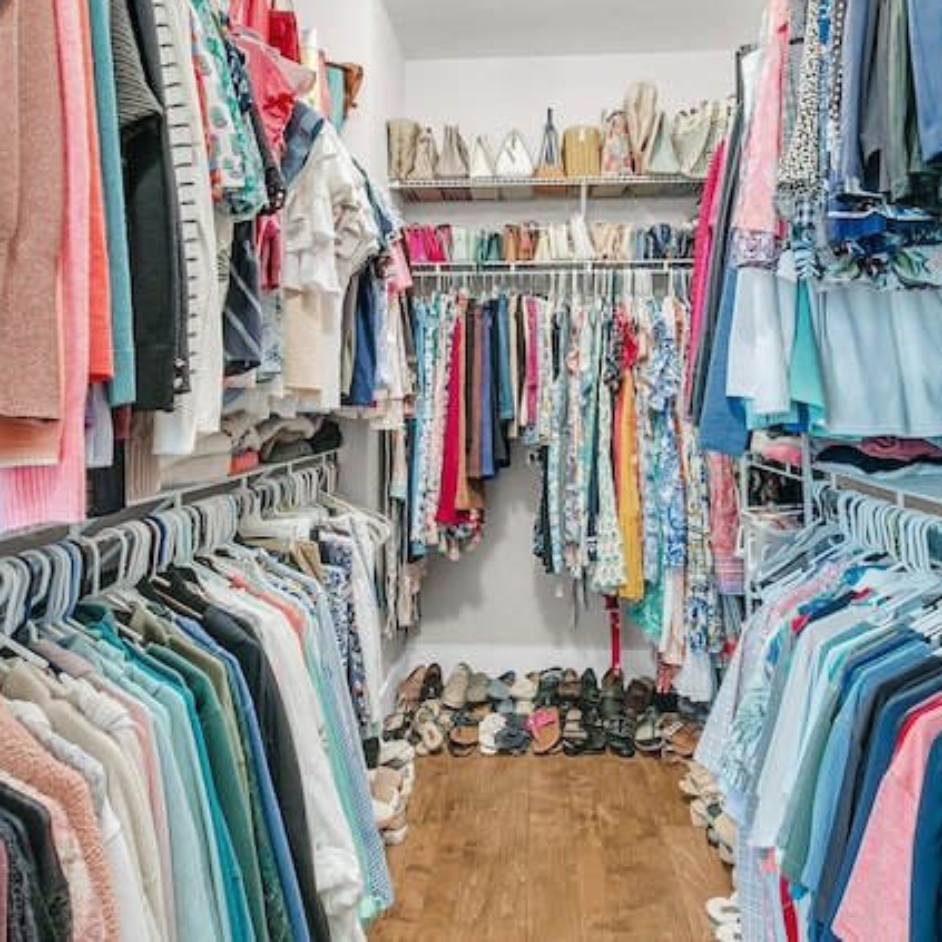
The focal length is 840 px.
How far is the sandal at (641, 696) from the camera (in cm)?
326.5
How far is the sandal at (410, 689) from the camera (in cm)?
335.2
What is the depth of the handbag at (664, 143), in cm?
317.0
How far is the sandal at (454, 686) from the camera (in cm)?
331.8
